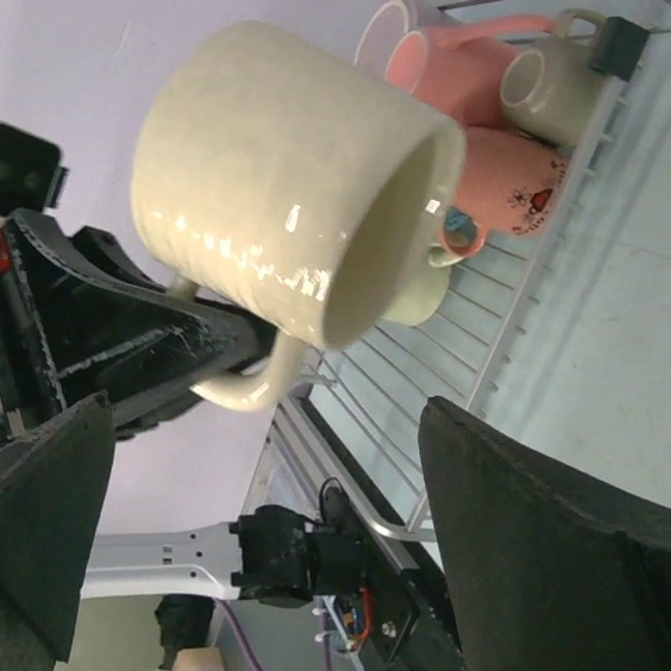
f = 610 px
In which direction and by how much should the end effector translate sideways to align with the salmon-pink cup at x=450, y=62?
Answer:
Estimate: 13.2 centimeters right.
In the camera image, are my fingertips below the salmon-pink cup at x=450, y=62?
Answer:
Yes.
